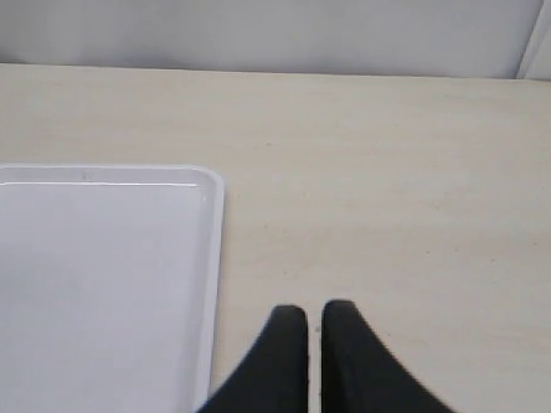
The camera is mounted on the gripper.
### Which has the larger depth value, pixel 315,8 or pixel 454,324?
pixel 315,8

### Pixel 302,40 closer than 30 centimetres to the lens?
no

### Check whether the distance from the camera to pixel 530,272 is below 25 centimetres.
no

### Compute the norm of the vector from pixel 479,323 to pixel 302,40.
39.7 centimetres

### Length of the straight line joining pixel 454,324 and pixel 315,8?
39.4 centimetres

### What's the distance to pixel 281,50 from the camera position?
67.9 centimetres

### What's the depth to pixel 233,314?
38.3 centimetres

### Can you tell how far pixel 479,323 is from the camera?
38.1 centimetres

